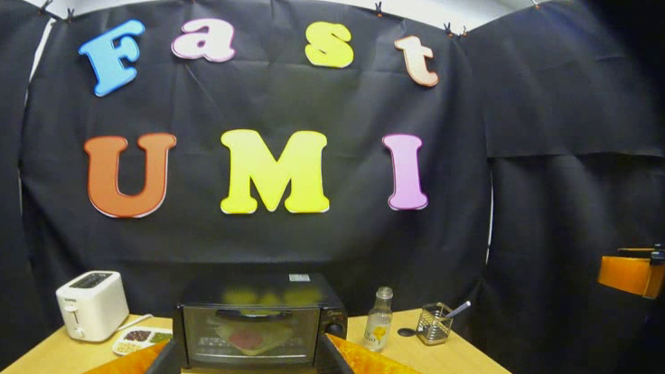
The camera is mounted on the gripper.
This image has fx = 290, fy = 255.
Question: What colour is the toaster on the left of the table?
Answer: White

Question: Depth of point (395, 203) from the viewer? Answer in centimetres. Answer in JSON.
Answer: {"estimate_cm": 100.3}

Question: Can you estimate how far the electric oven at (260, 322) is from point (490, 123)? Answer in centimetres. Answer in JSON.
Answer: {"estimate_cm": 122.6}

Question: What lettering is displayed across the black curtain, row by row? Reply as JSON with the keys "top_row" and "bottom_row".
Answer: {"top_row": "Fast", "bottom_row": "UMI"}

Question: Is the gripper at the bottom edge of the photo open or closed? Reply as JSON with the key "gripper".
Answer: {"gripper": "open"}

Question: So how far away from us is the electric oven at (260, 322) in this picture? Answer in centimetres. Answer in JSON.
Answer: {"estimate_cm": 48.2}

